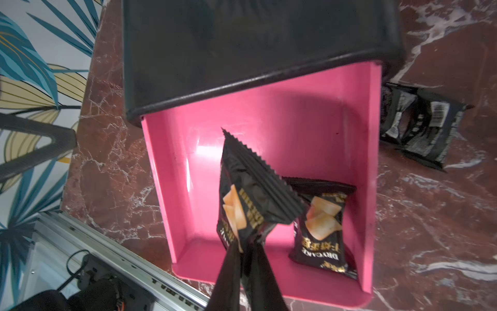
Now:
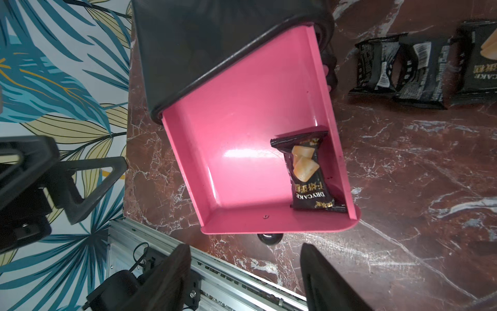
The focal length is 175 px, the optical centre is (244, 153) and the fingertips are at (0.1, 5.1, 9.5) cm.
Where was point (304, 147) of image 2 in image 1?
[328, 202]
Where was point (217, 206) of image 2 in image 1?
[195, 235]
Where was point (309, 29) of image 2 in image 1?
[376, 69]
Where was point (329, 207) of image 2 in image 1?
[339, 271]
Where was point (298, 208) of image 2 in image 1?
[299, 262]
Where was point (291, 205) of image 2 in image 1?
[290, 255]
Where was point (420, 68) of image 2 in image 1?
[432, 126]
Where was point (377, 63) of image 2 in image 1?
[392, 111]
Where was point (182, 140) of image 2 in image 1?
[164, 151]
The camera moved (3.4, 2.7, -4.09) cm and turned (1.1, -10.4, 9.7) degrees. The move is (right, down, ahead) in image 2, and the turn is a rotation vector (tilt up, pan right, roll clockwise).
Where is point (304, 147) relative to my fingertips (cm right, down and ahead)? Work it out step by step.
In image 1: (328, 202)
Lens distortion: small
With the camera's turn undone = (328, 202) rotated by (-1.1, 10.4, -9.7) degrees = (381, 192)
Parallax in x = 381 - 304 = 77 px
Pixels from centre = 381 - 244 = 137 px
Depth = (focal length * move right - pixels from centre * move ahead) / parallax = (175 * 3.4 - 137 * (-4.09)) / 77 = (595 - (-560.33)) / 77 = 1155.33 / 77 = 15.0 cm
Right of the camera = (x - centre x) * depth / focal length = (304 - 244) * 15.0 / 175 = 5.1 cm
Down from the camera = (y - centre y) * depth / focal length = (147 - 153) * 15.0 / 175 = -0.5 cm
Offset = (right, down, depth) - fingertips = (5.1, -0.5, 15.0) - (0.1, 5.1, 9.5) = (5.0, -5.6, 5.5) cm
Between the fingers? no
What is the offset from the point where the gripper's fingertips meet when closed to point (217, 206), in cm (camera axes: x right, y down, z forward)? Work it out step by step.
In image 1: (195, 235)
Lens distortion: small
With the camera's turn undone = (195, 235) rotated by (-1.1, 10.4, -9.7) degrees = (242, 241)
Parallax in y = 241 - 206 = 35 px
Pixels from centre = 241 - 153 = 88 px
Depth = (focal length * move down - pixels from centre * move ahead) / parallax = (175 * 2.7 - 88 * (-4.09)) / 35 = (472.5 - (-359.92)) / 35 = 832.42 / 35 = 23.8 cm
Right of the camera: about -3.7 cm
Down from the camera: about 6.7 cm
Offset = (right, down, depth) - fingertips = (-3.7, 6.7, 23.8) - (0.1, 5.1, 9.5) = (-3.8, 1.6, 14.3) cm
Between the fingers? no
